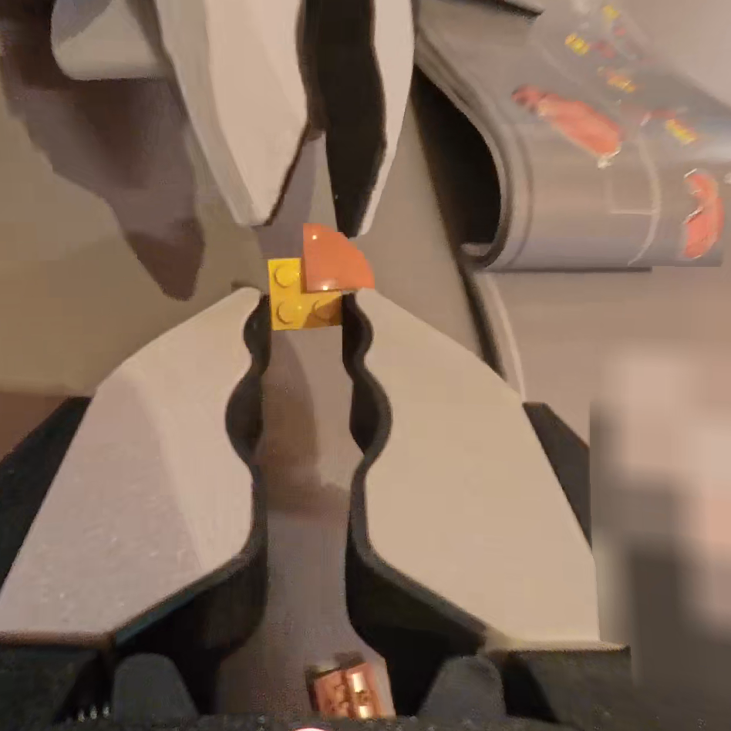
[INFO] nearer the camera, the small yellow plate at x=293, y=311 or the point at x=475, y=43: the small yellow plate at x=293, y=311
[INFO] the brown studded brick at x=341, y=688 z-depth: 16.2 cm
[INFO] the point at x=374, y=50 distance to camera: 14.2 cm
[INFO] the point at x=52, y=271 camera range: 17.0 cm
[INFO] depth to the point at x=318, y=375: 19.1 cm
[INFO] sensor-to-point at x=400, y=102 distance: 15.1 cm
